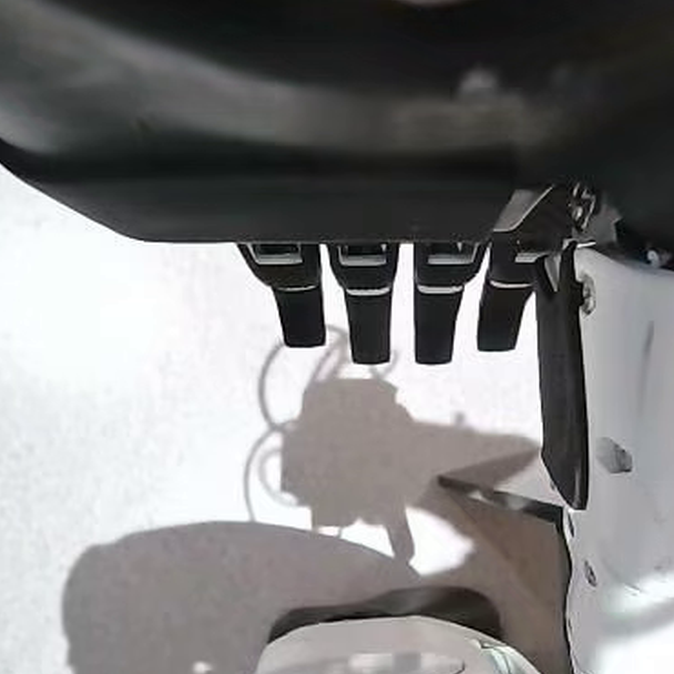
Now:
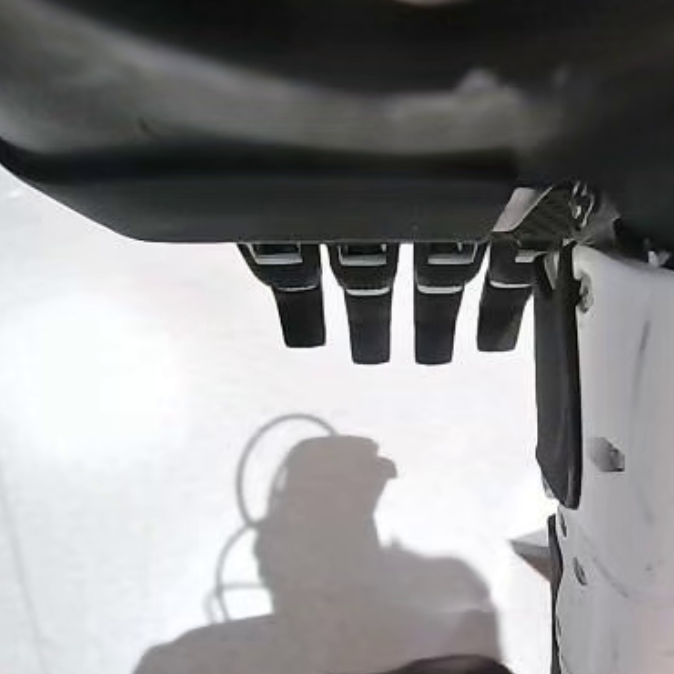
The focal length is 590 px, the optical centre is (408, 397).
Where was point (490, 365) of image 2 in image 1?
hidden
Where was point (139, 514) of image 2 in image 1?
[22, 429]
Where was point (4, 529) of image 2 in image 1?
out of view
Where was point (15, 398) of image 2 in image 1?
out of view
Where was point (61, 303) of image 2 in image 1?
out of view
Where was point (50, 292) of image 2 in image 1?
out of view
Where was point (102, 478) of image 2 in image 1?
out of view
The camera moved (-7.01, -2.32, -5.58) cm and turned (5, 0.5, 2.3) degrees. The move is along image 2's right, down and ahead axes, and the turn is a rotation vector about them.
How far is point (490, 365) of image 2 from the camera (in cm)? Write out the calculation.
Same point in image 1: hidden, so can't triangulate
Depth: about 59.7 cm
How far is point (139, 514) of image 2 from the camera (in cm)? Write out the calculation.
Same point in image 1: (22, 429)
Lens distortion: small
Without the rotation = (22, 429) rotated by (-5, -0.5, -2.3) degrees = (13, 497)
Shift in x = 13 - 139 = -126 px
Pixels from centre = 13 - 408 = -395 px
Depth = (focal length * move right - pixels from centre * move ahead) / shift = (590 * (-7.01) - (-395) * (-5.58)) / (-126) = (-4135.9 - 2204.1) / (-126) = -6340 / (-126) = 50.3 cm
